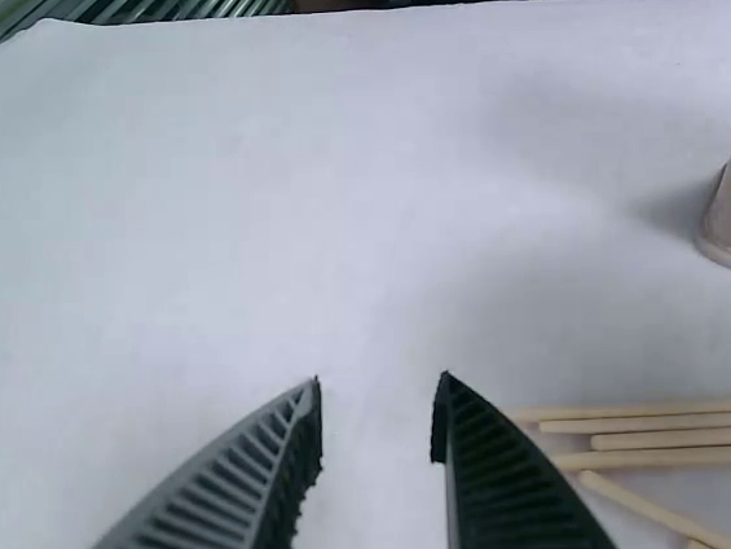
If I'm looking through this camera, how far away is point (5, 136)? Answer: 42 centimeters
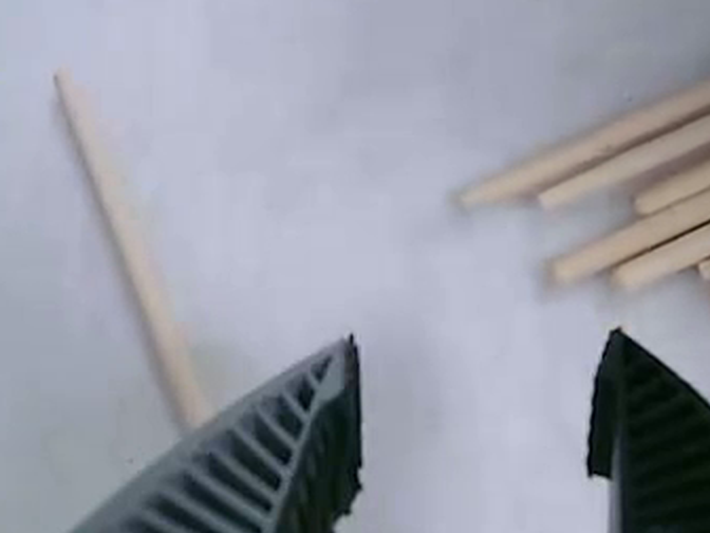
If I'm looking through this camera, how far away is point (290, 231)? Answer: 21 centimeters
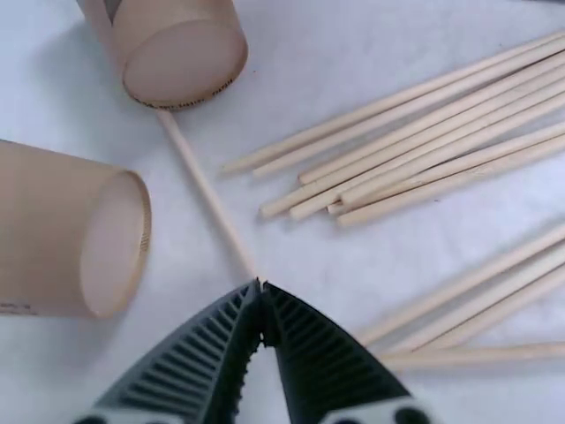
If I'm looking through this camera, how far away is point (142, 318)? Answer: 16 centimeters
